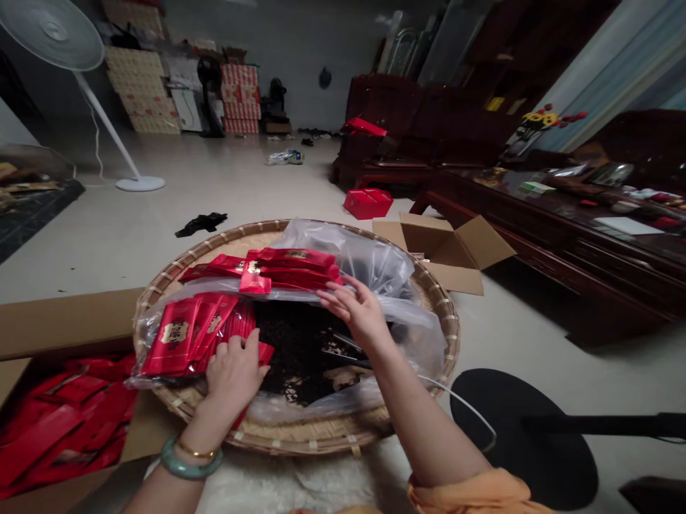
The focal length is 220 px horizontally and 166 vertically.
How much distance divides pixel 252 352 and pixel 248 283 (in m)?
0.15

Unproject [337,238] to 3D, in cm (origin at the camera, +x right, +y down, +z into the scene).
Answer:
(-1.4, -5.2, 46.5)

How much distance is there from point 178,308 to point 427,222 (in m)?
1.21

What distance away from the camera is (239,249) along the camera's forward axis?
25.43 inches

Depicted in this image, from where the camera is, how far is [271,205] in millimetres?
1914

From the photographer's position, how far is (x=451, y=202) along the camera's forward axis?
1.43 meters

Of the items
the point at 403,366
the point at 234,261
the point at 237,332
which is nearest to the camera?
the point at 403,366

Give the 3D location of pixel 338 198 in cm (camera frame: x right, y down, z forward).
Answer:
(-5.1, -73.0, 210.0)

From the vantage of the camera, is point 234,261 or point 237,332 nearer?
point 237,332

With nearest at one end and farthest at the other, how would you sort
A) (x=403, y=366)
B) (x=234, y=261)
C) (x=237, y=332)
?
(x=403, y=366)
(x=237, y=332)
(x=234, y=261)

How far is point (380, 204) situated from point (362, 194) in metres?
0.18

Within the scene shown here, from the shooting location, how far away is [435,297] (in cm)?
59.3

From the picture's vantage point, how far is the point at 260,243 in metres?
0.68

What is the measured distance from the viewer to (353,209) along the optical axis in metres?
1.82

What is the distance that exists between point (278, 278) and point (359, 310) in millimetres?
180

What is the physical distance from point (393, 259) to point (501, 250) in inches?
24.42

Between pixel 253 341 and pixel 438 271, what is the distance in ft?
2.48

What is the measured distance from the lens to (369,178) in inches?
73.08

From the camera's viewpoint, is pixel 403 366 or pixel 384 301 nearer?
pixel 403 366

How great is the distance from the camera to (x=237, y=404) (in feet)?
0.88

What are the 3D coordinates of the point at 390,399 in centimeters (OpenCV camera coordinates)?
(5.8, 23.9, 29.3)

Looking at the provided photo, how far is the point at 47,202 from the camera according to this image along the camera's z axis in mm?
1128
